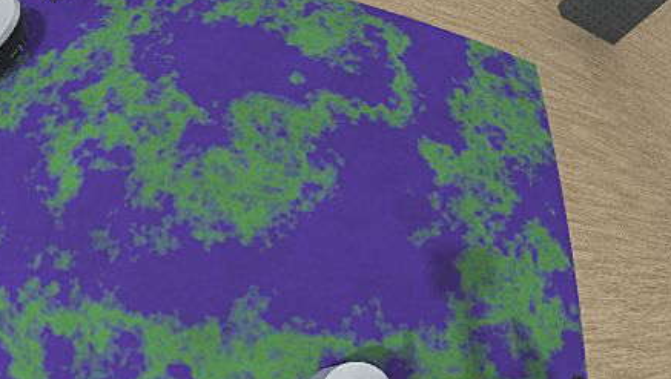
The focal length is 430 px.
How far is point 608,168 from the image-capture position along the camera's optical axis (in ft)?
5.513

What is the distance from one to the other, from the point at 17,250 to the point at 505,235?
1.210 feet

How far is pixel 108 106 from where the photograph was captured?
292 millimetres

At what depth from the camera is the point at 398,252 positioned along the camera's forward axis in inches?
11.87

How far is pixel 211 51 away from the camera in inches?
13.20

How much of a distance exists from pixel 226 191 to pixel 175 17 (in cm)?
17.2

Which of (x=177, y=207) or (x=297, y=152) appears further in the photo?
(x=297, y=152)

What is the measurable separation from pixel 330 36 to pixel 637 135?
2.212 m

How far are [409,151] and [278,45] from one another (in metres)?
0.145

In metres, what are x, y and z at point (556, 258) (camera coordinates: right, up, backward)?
(0.193, -0.059, -0.337)

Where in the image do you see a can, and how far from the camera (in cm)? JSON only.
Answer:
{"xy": [2, 49], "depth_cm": 25.8}

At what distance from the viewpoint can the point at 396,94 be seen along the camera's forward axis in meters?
0.366

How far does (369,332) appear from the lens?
0.271 metres

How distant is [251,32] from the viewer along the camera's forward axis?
35.4cm

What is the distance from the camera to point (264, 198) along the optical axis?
294mm

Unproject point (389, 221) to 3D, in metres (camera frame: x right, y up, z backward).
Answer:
(0.039, -0.023, -0.310)
